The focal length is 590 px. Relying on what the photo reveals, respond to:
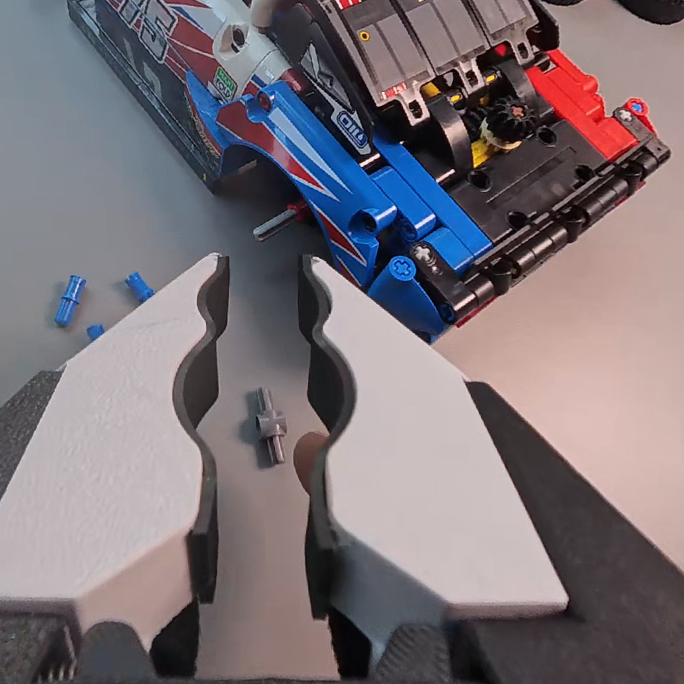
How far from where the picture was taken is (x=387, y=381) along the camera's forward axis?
0.096 metres

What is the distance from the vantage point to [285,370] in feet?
0.618

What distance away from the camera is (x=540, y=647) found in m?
0.064

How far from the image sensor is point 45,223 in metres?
0.181

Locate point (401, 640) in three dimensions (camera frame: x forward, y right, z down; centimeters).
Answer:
(6.2, 0.5, 3.0)

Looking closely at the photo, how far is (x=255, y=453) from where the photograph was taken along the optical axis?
0.176 m

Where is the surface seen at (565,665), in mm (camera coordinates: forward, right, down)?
(63, 21, 31)

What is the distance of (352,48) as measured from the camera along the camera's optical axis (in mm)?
158

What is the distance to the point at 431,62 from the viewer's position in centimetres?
17.0

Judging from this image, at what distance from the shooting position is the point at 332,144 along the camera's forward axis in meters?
0.166

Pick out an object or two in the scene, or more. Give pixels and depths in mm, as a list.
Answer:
- half-built car (327, 38): 159 mm
- grey axle pin (270, 424): 174 mm
